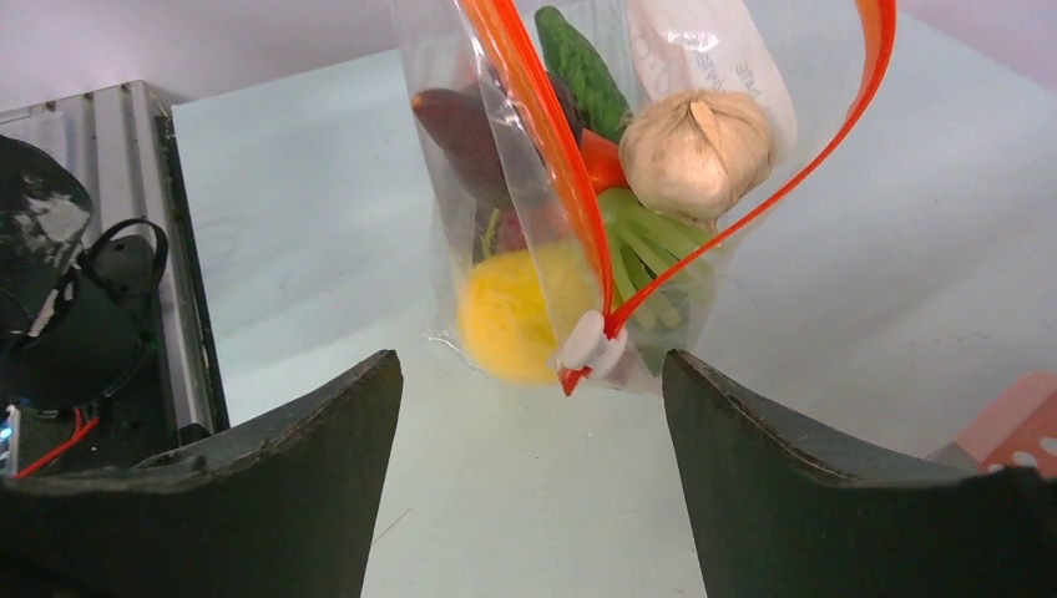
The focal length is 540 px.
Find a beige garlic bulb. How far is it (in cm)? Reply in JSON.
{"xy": [698, 137], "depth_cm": 16.6}
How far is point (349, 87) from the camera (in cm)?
47.7
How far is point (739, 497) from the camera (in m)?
0.095
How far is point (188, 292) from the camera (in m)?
0.346
